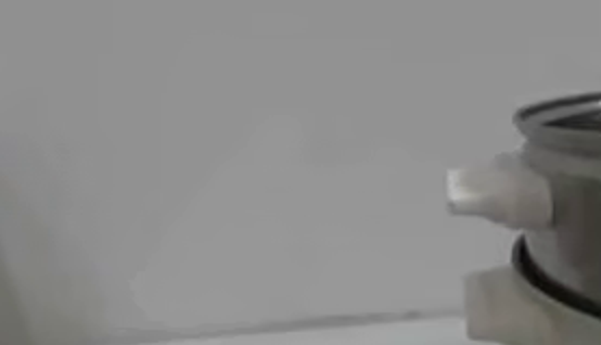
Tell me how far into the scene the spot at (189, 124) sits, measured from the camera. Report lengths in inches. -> 26.4 in
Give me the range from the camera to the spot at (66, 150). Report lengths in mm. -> 686 mm
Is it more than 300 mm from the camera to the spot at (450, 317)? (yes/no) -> Yes
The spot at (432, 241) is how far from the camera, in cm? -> 66.9 cm
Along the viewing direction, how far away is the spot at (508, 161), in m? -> 0.321 m
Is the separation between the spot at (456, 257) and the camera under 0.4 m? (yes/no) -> No
